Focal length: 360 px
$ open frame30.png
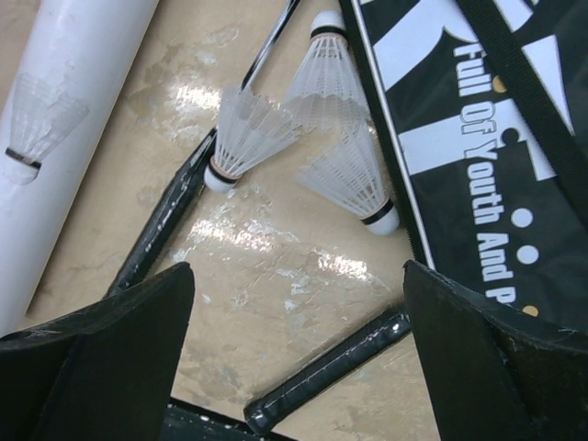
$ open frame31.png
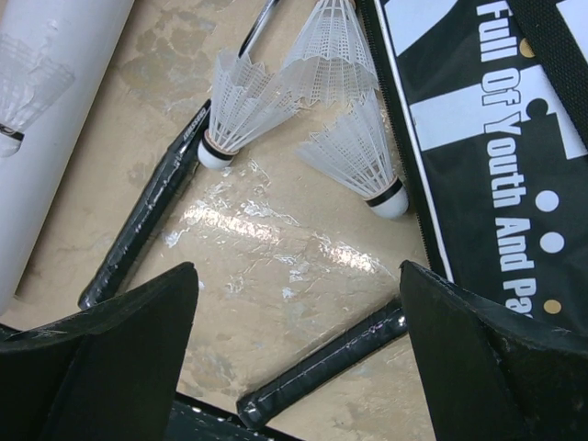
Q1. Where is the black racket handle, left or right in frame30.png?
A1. Right.

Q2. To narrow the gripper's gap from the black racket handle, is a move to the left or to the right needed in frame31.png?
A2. Left.

